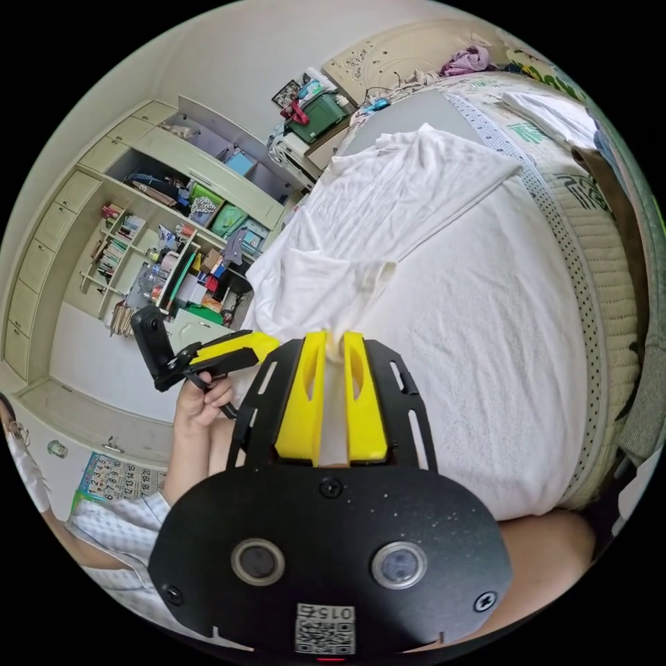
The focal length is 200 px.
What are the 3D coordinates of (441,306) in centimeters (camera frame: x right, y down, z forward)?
(9.6, -2.7, 15.5)

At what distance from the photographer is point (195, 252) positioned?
168.5 centimetres

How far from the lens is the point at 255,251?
211.9 centimetres

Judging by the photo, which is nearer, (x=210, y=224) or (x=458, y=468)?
(x=458, y=468)

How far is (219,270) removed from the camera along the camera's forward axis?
6.155 feet

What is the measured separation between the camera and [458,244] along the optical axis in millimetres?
160

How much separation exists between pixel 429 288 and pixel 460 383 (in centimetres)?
9.1

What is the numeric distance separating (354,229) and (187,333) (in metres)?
2.065

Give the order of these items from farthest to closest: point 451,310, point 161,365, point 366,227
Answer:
1. point 366,227
2. point 161,365
3. point 451,310

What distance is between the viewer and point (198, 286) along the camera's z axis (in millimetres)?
1946

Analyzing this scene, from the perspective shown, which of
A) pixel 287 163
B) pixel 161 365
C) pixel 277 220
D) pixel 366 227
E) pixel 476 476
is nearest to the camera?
pixel 476 476

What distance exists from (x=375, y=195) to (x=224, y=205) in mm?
2380

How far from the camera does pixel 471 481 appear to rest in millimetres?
90

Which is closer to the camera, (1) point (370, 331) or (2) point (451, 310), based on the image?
(2) point (451, 310)

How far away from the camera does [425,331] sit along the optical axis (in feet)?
0.518

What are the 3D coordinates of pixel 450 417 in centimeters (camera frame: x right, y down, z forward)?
(8.5, 5.8, 11.9)

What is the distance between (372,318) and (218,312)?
2.383m

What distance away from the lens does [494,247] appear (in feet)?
0.432

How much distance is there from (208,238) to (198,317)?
2.828 ft

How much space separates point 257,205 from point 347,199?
7.608 ft

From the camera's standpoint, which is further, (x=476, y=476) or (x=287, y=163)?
(x=287, y=163)

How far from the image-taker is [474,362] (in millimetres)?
121

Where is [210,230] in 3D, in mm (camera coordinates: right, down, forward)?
(-1404, -1225, 1820)
